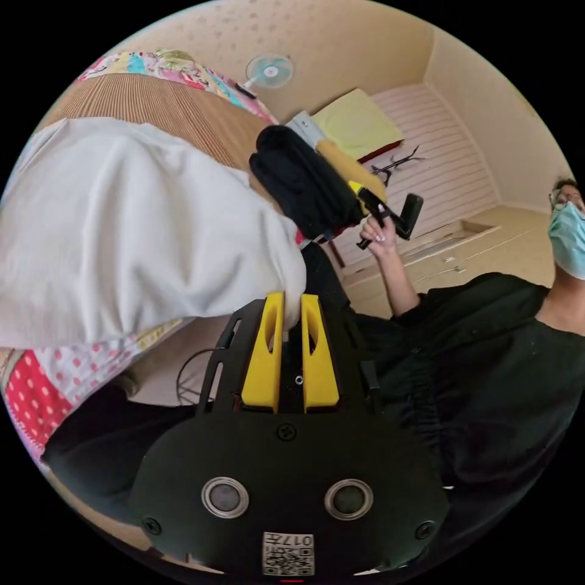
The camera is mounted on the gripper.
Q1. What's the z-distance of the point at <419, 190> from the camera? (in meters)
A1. The point at <419, 190> is at a depth of 2.528 meters.

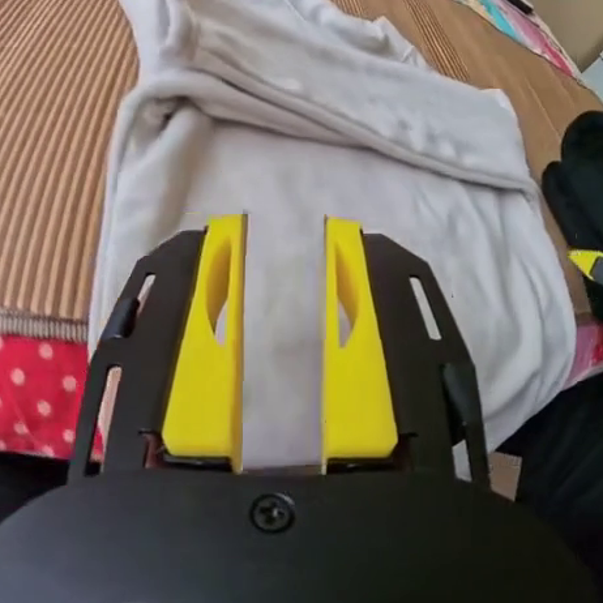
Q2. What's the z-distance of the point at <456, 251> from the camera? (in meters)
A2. The point at <456, 251> is at a depth of 0.453 meters.

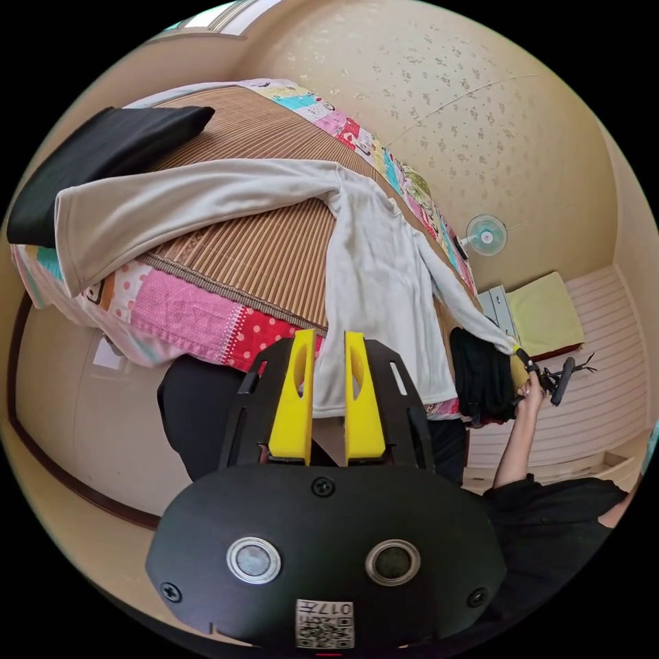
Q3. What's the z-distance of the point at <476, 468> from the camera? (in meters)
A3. The point at <476, 468> is at a depth of 2.828 meters.

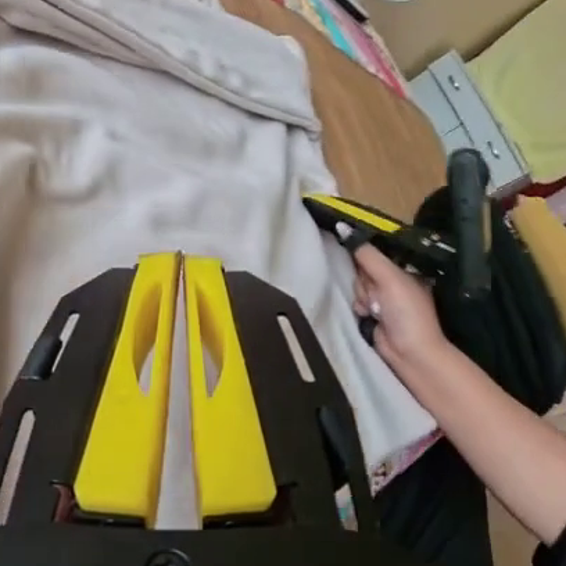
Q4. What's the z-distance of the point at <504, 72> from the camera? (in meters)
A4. The point at <504, 72> is at a depth of 2.942 meters.

